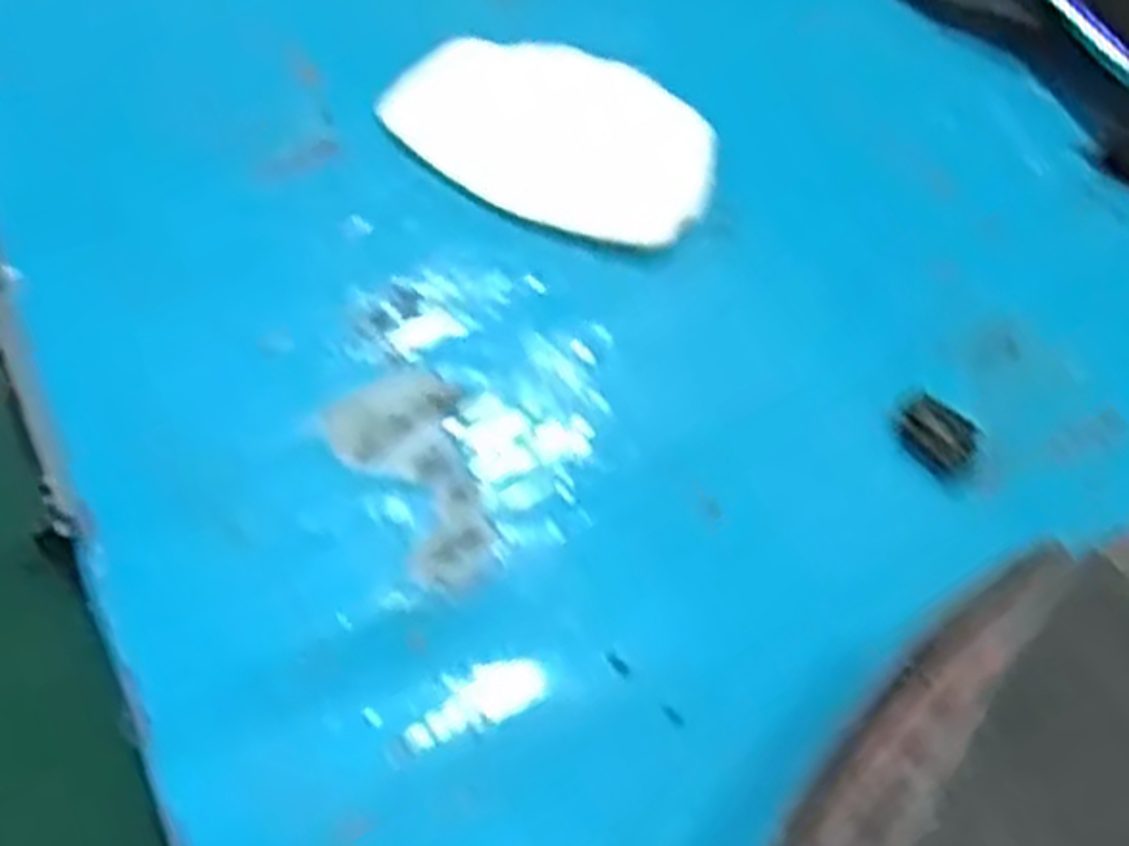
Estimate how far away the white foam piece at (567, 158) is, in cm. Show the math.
Opposite edges: (389, 85), (712, 194)
Real span ≈ 10.4 cm
Span in the image = sqrt((712 - 389)^2 + (194 - 85)^2) = 341 px
Focal length ≈ 1370 px
Depth = focal length * real span / span in the image = 1370 * 10.4 / 341 = 41.8 cm
